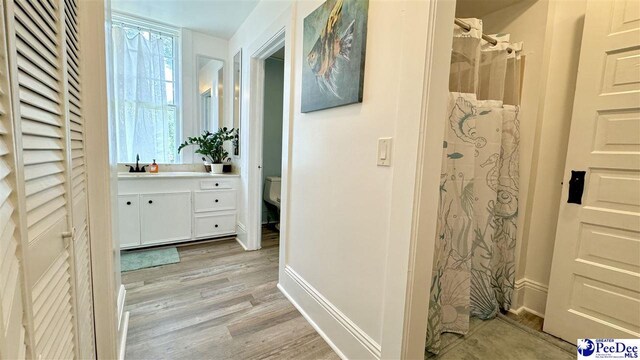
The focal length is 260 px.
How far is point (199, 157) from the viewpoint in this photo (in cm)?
336

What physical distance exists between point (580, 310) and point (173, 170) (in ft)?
12.5

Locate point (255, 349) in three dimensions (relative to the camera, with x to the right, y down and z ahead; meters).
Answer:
(-0.37, 0.96, 1.49)

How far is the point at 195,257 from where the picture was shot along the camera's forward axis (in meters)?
2.65

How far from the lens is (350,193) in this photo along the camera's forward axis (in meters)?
1.42

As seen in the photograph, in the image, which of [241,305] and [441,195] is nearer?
[441,195]

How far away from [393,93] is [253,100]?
1.89 m

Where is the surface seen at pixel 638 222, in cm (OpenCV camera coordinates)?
(167, 22, 138)

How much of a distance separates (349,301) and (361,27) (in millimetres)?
1415

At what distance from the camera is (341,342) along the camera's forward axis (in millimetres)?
1473

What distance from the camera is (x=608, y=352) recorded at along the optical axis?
50.5 inches

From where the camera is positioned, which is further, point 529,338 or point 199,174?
point 199,174

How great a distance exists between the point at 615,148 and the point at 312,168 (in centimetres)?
170

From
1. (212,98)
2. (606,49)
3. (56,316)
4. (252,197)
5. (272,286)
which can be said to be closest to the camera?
(56,316)

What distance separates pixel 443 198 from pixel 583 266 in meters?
0.95

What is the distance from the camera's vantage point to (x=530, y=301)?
1.95 meters

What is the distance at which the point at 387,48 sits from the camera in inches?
46.2

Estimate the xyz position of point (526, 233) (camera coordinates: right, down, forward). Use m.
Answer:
(1.53, 0.40, 1.95)

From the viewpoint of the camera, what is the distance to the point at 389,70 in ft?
3.83

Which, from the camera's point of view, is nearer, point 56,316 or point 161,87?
point 56,316

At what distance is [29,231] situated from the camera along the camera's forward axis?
0.51m

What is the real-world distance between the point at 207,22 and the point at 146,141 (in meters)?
1.51

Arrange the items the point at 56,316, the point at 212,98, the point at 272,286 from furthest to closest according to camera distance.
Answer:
1. the point at 212,98
2. the point at 272,286
3. the point at 56,316
